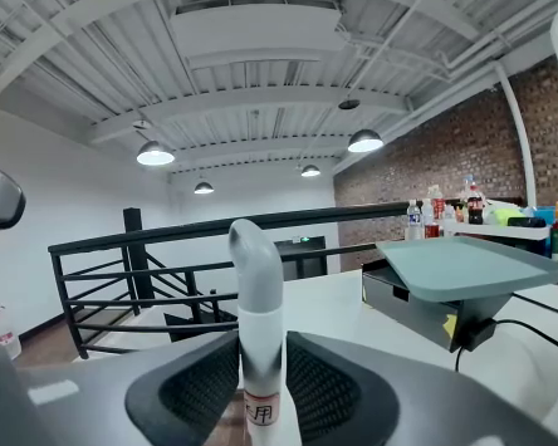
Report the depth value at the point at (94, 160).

approximately 240 centimeters

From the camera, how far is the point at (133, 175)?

approximately 357 centimeters

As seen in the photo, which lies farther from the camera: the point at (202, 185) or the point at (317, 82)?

the point at (202, 185)

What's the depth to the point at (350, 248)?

approximately 104 centimeters

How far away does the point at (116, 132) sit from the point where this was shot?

approximately 232 centimeters

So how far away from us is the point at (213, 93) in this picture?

approximately 252 centimeters

